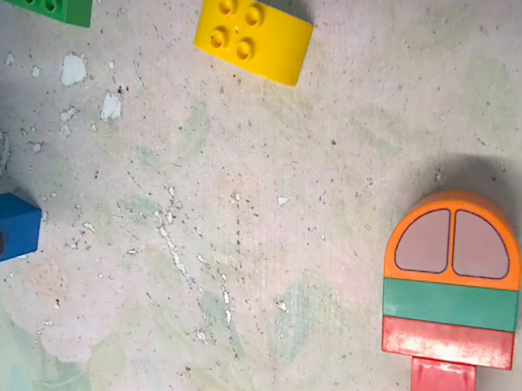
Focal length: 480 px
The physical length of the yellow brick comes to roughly 2 inches.
